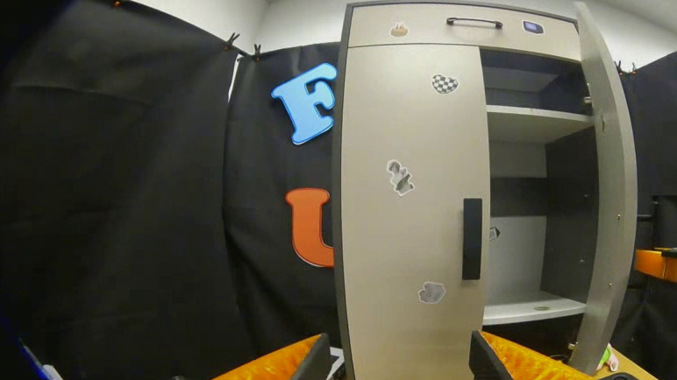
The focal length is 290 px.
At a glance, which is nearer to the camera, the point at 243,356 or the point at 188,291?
the point at 188,291

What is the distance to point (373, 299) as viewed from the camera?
44.3cm

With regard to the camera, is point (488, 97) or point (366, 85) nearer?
point (366, 85)

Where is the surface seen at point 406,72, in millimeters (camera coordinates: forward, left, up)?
(443, -106, 237)

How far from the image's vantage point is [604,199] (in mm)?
313

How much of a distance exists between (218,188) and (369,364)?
2.576ft

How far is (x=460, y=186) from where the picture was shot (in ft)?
1.342

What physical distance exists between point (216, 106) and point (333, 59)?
47.8cm

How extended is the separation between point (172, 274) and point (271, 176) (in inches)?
20.38

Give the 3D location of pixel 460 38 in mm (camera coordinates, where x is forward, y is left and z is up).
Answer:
(422, -204, 333)

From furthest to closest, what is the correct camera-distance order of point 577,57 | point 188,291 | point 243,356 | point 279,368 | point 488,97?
point 243,356
point 188,291
point 488,97
point 577,57
point 279,368

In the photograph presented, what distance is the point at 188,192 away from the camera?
0.819m

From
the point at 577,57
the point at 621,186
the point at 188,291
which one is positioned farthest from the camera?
the point at 188,291

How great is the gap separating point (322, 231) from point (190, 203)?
1.522ft

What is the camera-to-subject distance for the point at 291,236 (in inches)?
38.69

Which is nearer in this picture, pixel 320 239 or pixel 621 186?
pixel 621 186

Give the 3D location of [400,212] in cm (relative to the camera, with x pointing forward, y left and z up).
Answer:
(43.3, -9.7, -4.0)

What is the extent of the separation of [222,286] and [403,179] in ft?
2.625

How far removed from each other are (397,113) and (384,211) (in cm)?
18.5

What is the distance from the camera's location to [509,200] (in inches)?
25.13

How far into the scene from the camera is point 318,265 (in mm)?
952

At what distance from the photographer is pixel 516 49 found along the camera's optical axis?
0.393 meters

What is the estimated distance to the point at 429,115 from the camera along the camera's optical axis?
428 mm
